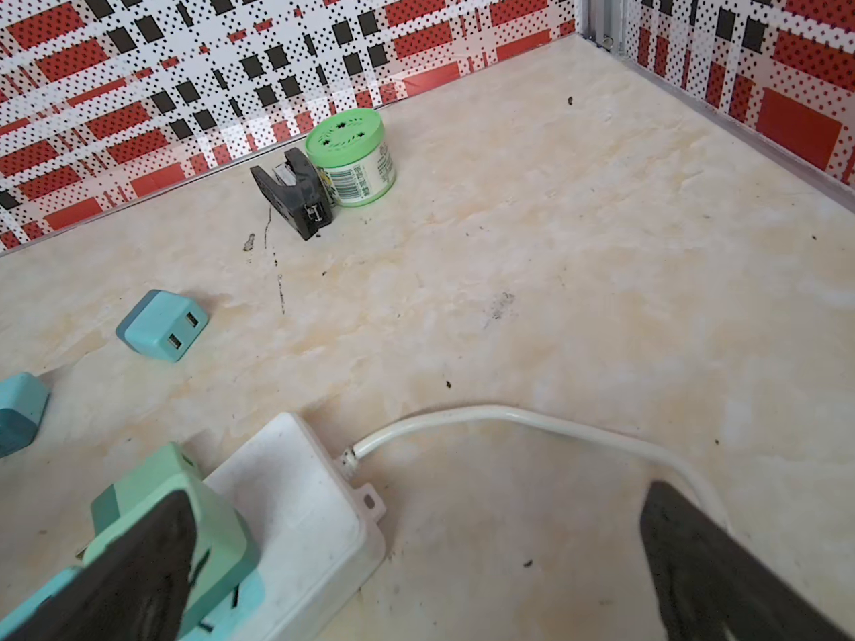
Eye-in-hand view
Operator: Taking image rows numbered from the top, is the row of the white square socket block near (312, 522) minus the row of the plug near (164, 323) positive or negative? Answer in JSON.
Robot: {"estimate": "positive"}
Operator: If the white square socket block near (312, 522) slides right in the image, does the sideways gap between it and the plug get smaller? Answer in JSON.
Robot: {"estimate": "no"}
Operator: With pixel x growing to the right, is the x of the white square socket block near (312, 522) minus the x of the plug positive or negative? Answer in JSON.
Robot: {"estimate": "positive"}
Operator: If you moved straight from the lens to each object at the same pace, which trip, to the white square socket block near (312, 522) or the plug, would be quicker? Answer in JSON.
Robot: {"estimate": "the white square socket block"}
